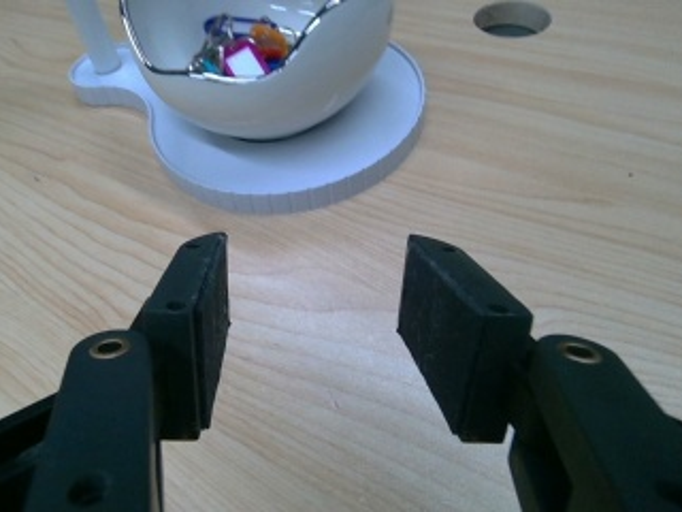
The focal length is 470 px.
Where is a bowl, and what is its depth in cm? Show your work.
Pixel: (265, 107)
Edge pixels: (141, 70), (371, 70)
Span in pixels = 371 - 141 = 230 px
True span: about 11.1 cm
Distance = focal length * true span / span in pixels = 470 * 11.1 / 230 = 22.7 cm
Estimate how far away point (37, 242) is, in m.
0.262
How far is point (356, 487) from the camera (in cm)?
16.4
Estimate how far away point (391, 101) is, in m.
0.265
